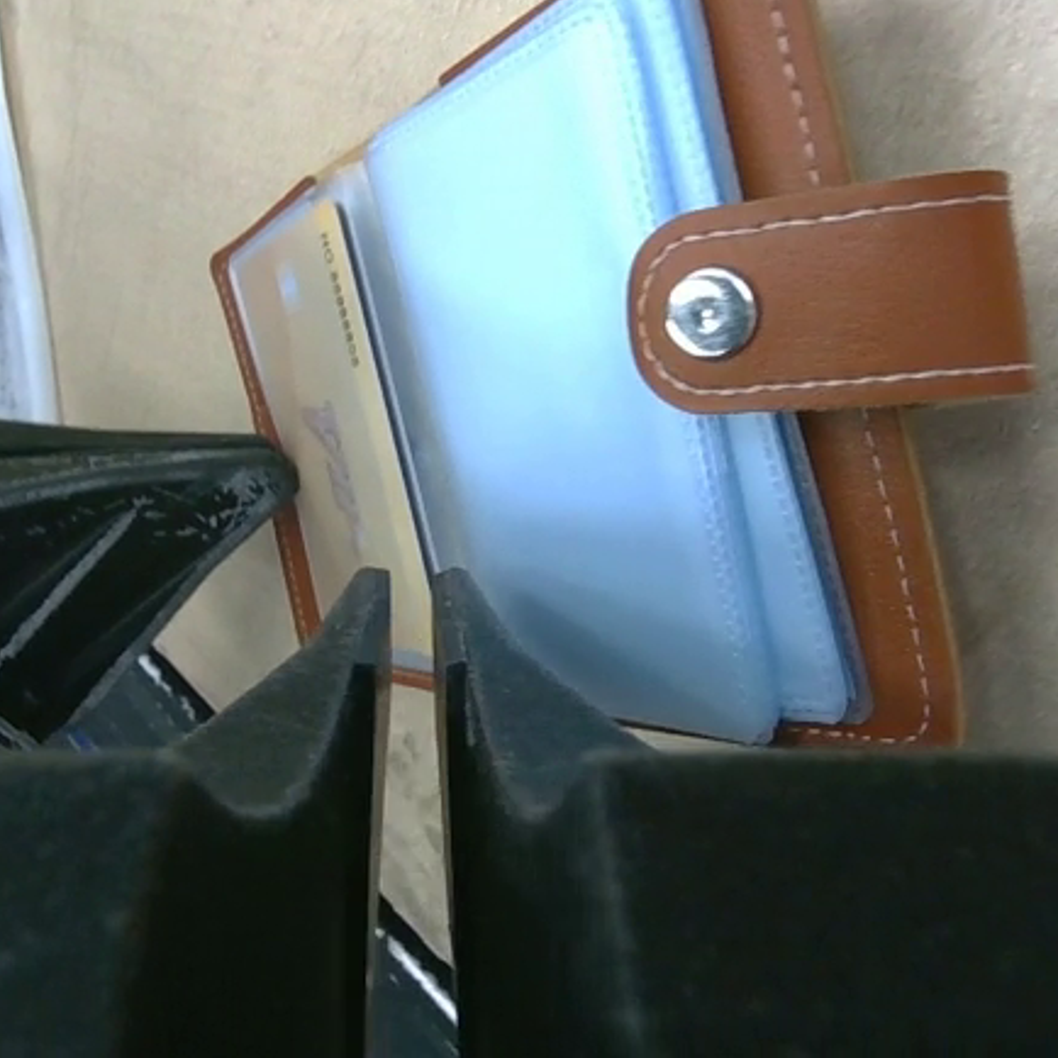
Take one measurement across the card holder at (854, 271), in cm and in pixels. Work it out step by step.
Physical span ≈ 3.8 cm
Edge pixels: (627, 316), (1022, 316)
Span in pixels = 1022 - 627 = 395 px
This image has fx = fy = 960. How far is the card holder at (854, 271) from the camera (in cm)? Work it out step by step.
Depth = focal length * physical span / span in pixels = 960 * 3.8 / 395 = 9.2 cm
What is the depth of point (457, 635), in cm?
11.3
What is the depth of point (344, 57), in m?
0.19
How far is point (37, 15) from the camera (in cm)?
29.1
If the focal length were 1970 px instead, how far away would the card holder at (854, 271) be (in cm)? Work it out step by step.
Depth = focal length * physical span / span in pixels = 1970 * 3.8 / 395 = 19.0 cm
